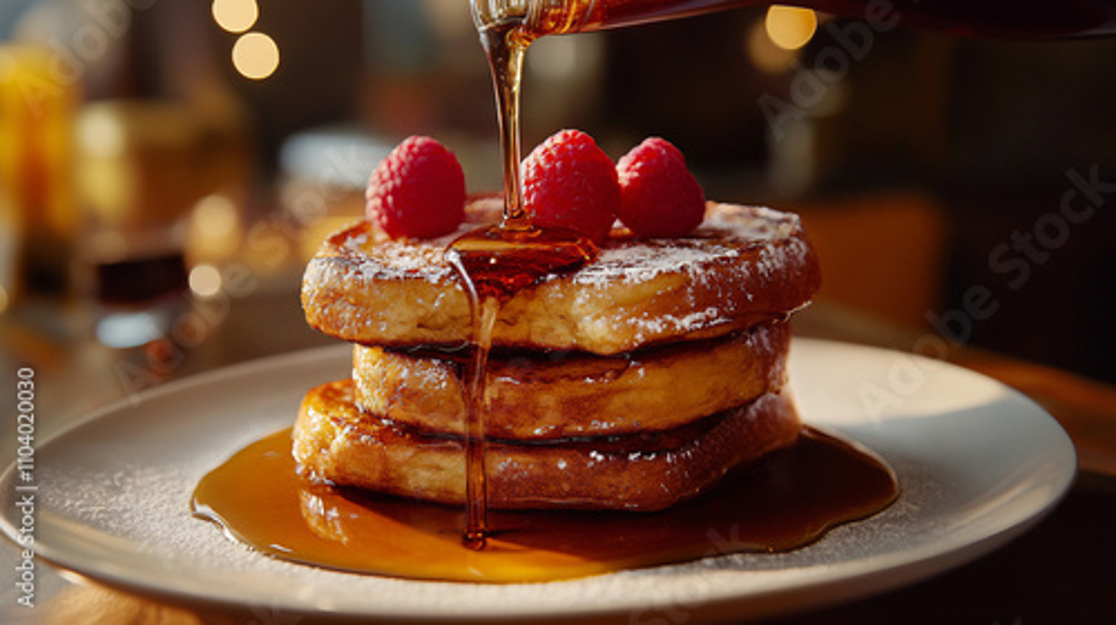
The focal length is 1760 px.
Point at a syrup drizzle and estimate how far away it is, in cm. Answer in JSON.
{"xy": [503, 260], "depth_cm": 35.4}
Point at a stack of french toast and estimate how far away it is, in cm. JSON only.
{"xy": [563, 367], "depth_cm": 36.4}
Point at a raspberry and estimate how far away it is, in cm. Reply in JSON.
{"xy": [572, 186], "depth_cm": 37.1}
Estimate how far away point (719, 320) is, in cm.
36.1
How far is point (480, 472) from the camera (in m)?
0.357
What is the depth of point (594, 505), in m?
0.363
